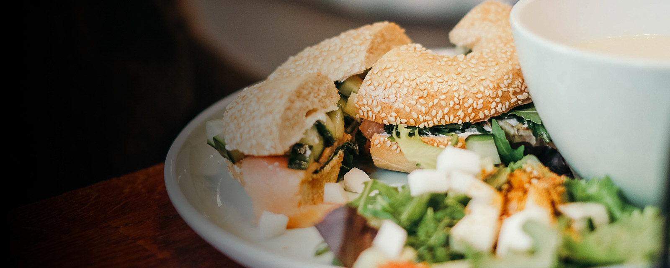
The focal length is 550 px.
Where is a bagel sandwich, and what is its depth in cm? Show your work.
Position in the image: (301, 124)
Endpoints: (253, 204), (383, 21)
Size in the image = √((383 - 253)² + (204 - 21)²) = 224 px
Physical size ≈ 10.6 cm
Distance from the camera = focal length · physical size / size in the image = 550 · 10.6 / 224 = 26.0 cm
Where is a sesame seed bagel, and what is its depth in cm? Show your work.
Position in the image: (345, 52)
Endpoints: (269, 76), (404, 33)
Size in the image = √((404 - 269)² + (76 - 33)²) = 142 px
Physical size ≈ 8.2 cm
Distance from the camera = focal length · physical size / size in the image = 550 · 8.2 / 142 = 31.8 cm
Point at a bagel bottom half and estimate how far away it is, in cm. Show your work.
Position in the image: (396, 155)
Endpoints: (372, 155), (464, 142)
Size in the image = √((464 - 372)² + (155 - 142)²) = 93 px
Physical size ≈ 4.9 cm
Distance from the camera = focal length · physical size / size in the image = 550 · 4.9 / 93 = 29.0 cm
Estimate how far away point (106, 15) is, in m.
0.44
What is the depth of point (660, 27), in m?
0.25
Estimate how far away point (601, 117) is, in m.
0.21
